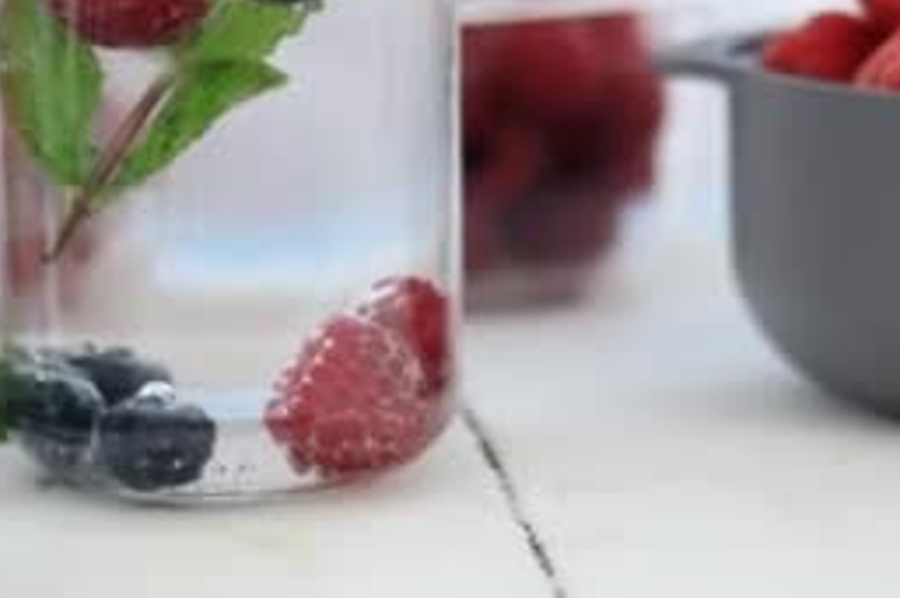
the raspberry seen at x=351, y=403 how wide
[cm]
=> I'd say 2.5 cm.
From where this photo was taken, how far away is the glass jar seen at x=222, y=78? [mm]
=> Around 762 mm.
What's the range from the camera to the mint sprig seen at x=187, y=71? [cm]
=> Around 76.3 cm.
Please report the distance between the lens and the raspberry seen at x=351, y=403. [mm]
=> Around 769 mm.
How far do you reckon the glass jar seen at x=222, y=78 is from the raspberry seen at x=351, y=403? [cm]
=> That's roughly 5.8 cm.
